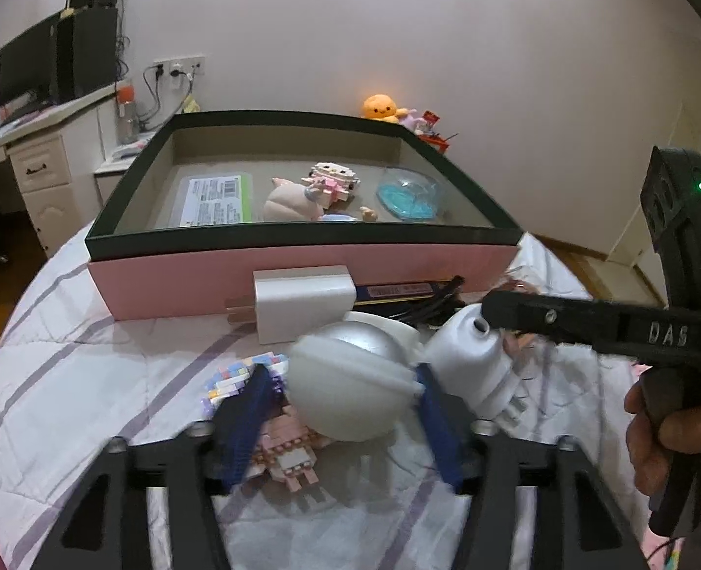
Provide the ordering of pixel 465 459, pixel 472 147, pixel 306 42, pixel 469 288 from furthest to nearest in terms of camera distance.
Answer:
pixel 472 147 > pixel 306 42 > pixel 469 288 > pixel 465 459

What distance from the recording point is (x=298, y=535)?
0.295ft

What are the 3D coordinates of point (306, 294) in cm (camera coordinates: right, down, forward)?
(-2.1, 0.4, 14.2)

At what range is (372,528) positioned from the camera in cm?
9.8

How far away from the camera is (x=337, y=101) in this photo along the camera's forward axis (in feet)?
3.728

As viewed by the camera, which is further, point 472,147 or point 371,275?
point 472,147

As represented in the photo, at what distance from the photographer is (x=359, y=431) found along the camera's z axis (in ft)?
0.307

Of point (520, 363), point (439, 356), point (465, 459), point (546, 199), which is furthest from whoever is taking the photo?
point (546, 199)

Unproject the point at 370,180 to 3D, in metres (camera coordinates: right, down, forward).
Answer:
(0.022, -0.114, 0.317)

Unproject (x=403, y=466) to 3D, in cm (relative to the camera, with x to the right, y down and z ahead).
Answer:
(2.6, 8.5, 12.2)

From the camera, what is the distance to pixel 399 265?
17.7cm

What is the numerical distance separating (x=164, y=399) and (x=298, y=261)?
97 millimetres

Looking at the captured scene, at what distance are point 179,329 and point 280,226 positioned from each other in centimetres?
8.1

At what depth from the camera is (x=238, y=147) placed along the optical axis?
0.980ft

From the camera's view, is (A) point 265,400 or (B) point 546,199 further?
(B) point 546,199

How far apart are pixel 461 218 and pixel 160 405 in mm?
268

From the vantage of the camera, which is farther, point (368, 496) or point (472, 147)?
point (472, 147)

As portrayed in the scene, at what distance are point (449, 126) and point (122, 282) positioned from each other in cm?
152.5

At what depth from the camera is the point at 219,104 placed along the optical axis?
1034mm

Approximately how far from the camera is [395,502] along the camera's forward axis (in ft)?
0.357

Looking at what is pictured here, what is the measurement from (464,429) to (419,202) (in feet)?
0.831

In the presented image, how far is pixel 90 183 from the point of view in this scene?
2.454 feet

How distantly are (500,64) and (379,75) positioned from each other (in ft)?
2.083
